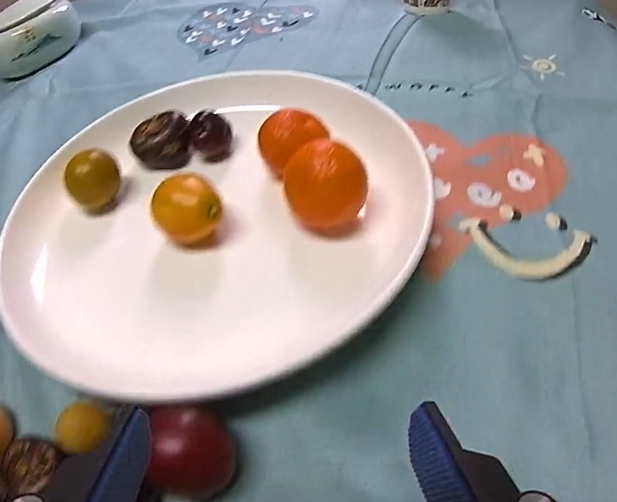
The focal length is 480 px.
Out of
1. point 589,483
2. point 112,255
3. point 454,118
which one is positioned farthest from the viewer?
point 454,118

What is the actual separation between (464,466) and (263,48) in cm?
44.6

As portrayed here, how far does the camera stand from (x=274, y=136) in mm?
273

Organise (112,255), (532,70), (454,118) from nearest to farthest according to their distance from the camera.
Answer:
(112,255) → (454,118) → (532,70)

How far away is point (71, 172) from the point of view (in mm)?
276

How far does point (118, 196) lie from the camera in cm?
30.2

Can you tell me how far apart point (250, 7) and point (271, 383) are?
484 mm

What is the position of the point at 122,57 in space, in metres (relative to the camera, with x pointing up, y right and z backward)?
(0.225, -0.208, -0.484)

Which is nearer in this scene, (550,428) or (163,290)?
(550,428)

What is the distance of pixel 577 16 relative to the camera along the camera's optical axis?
0.433 m

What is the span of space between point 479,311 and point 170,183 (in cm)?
17.4

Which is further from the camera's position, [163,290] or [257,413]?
[163,290]

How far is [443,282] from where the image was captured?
0.236 m

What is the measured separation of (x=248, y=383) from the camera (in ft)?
0.569

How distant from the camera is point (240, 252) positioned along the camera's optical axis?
0.259m

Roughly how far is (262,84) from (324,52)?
0.409 ft

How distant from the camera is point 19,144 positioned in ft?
1.262

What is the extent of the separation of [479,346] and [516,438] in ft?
0.157

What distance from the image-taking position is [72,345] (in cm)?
22.0

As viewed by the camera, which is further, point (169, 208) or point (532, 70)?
point (532, 70)

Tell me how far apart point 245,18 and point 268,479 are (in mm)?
499

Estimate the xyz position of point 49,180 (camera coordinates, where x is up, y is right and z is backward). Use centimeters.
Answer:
(5.1, -17.6, -29.1)

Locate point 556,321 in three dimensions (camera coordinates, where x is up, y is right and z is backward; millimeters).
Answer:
(-33, 123, -211)
